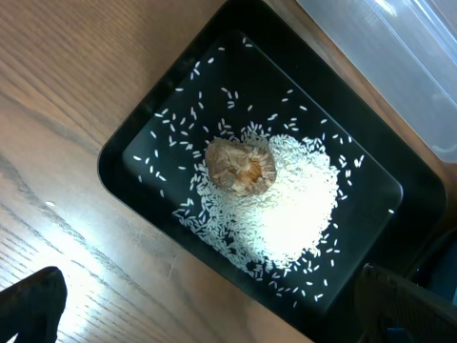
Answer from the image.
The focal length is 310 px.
The approach depth from the fingertips to the shallow black tray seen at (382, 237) is about 18.3 cm.
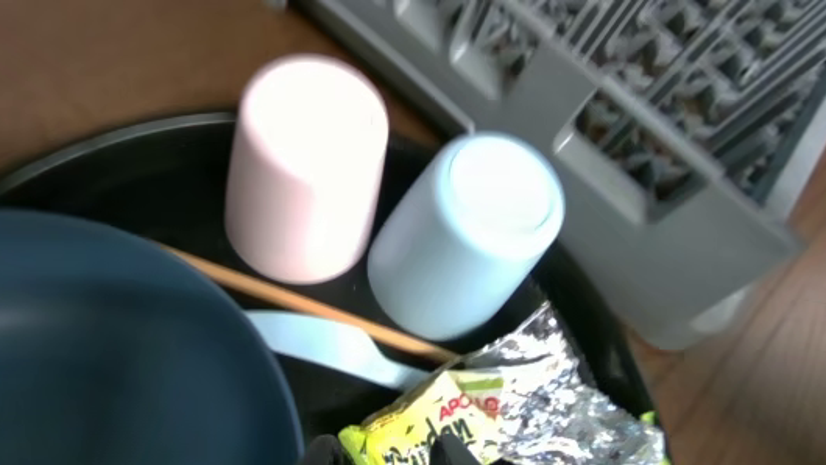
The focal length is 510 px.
The approach depth from the fingertips to the shallow black tray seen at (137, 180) is about 17.7 cm.
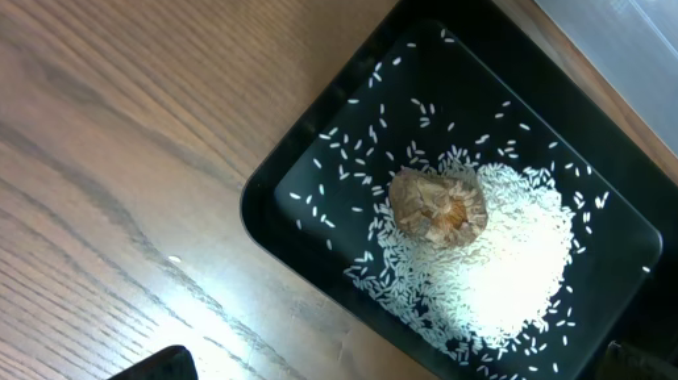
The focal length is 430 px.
The approach depth from the fingertips to the shallow black tray seen at (651, 226) is about 21.0 cm.
